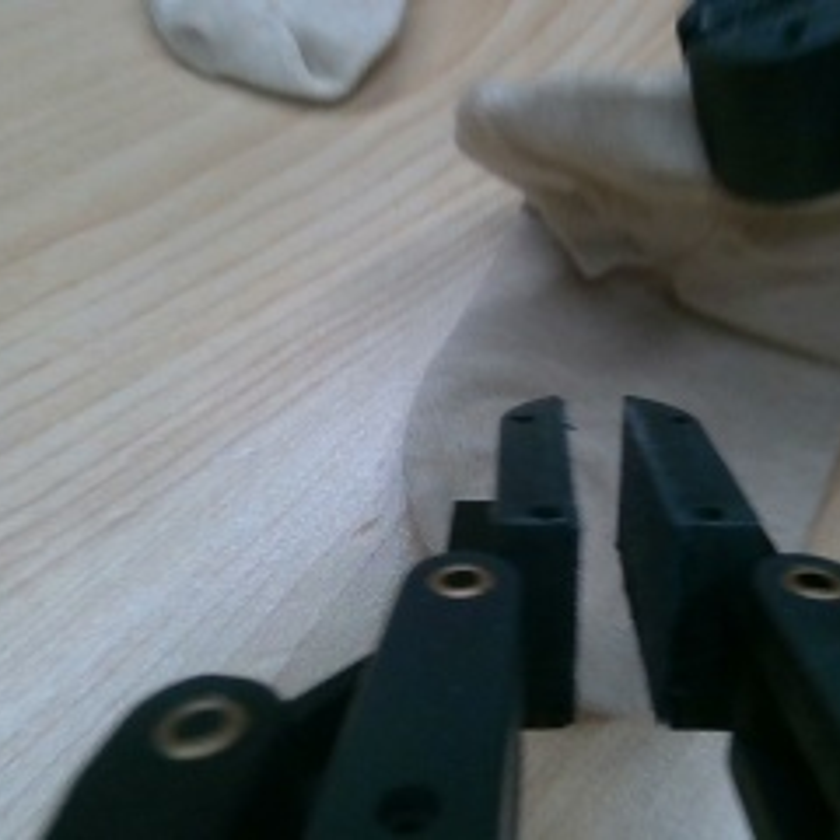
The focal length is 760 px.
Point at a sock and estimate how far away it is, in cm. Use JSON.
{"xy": [299, 47], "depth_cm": 19.3}
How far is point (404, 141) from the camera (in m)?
0.195
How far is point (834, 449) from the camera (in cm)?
15.7
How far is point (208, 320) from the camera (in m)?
0.160
